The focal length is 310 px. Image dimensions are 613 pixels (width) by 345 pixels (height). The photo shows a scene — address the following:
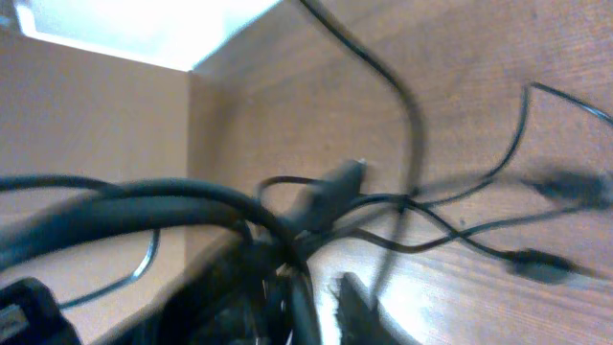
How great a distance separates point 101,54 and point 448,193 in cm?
90.0

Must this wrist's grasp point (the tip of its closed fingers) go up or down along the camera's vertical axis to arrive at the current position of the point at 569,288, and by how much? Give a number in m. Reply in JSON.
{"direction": "down", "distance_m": 0.056}

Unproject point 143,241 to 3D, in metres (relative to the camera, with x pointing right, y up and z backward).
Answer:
(-0.446, -0.196, -0.859)

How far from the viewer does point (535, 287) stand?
0.838ft

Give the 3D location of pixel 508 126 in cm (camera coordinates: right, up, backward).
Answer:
(18.3, 4.1, -27.6)

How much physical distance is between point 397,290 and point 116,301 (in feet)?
2.571

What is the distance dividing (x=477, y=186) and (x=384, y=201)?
0.358 ft

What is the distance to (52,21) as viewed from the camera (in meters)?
0.677

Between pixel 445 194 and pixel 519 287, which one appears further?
pixel 445 194

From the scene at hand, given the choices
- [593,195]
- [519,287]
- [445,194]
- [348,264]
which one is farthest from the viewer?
[348,264]

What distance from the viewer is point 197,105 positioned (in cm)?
88.6

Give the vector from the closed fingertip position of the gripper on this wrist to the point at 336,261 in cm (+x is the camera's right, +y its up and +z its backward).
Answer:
(4.6, -9.1, -34.1)

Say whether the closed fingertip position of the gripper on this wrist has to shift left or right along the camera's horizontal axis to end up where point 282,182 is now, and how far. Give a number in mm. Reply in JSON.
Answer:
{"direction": "left", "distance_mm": 38}

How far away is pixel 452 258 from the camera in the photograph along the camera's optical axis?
1.017ft

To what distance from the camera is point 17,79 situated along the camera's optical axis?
707 mm

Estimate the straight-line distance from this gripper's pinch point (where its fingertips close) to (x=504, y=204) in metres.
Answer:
0.255

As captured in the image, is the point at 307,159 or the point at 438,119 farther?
the point at 307,159

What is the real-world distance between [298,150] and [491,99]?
11.54 inches

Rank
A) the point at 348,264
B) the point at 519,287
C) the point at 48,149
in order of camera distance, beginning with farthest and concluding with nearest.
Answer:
the point at 48,149, the point at 348,264, the point at 519,287

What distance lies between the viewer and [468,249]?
298mm

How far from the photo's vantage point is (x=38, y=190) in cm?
72.4

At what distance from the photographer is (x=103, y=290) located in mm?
800

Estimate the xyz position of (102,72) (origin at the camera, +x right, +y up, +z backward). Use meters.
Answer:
(-0.526, 0.260, -0.808)

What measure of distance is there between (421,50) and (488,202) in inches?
7.03

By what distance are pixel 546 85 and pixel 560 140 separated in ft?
0.155

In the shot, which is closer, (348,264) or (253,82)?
(348,264)

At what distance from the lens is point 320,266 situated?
461 millimetres
